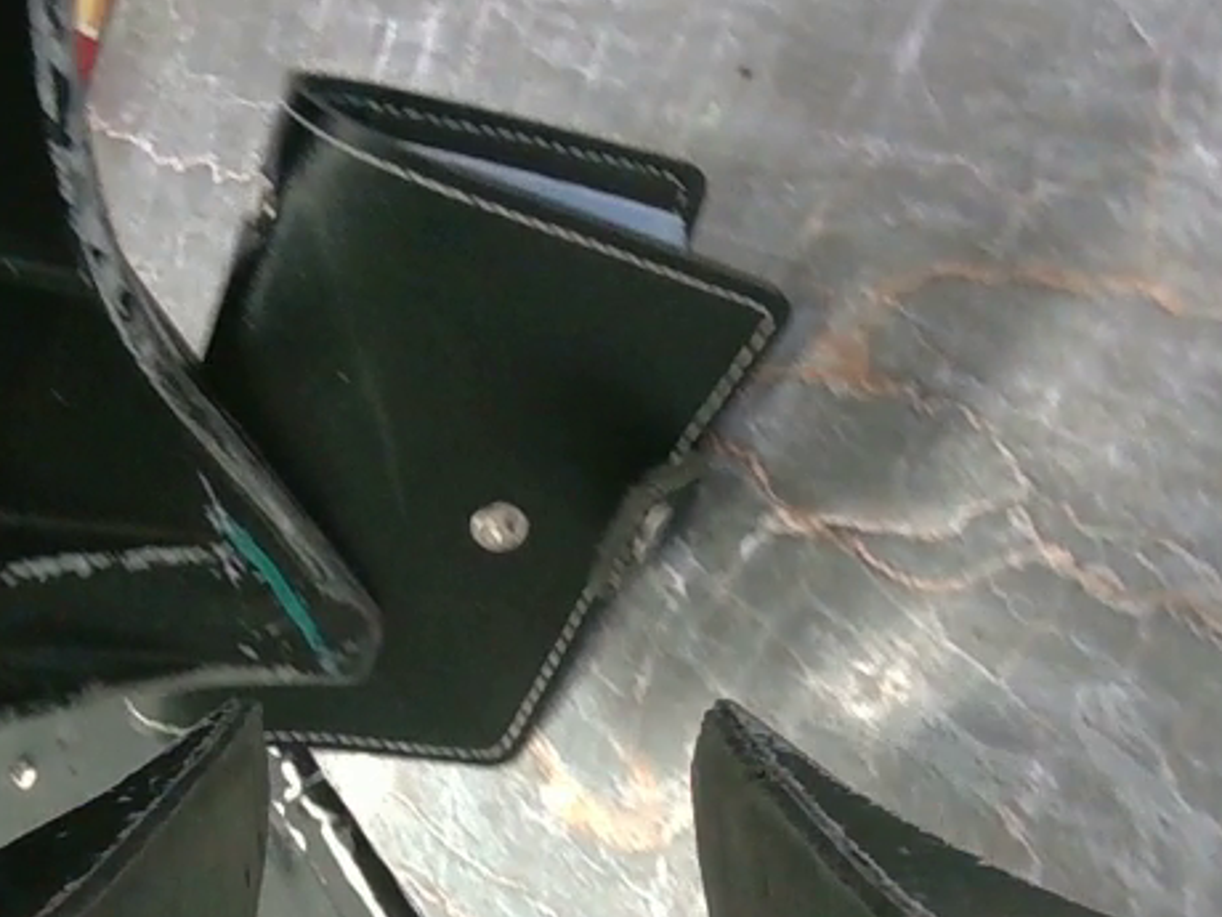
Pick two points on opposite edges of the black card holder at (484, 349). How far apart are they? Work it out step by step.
Actual size: about 10.8 cm
Edges: (369, 749), (559, 132)
Apparent size = sqrt((559 - 369)^2 + (749 - 132)^2) = 646 px
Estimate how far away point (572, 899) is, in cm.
21.1
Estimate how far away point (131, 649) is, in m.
0.166
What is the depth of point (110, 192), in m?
0.328
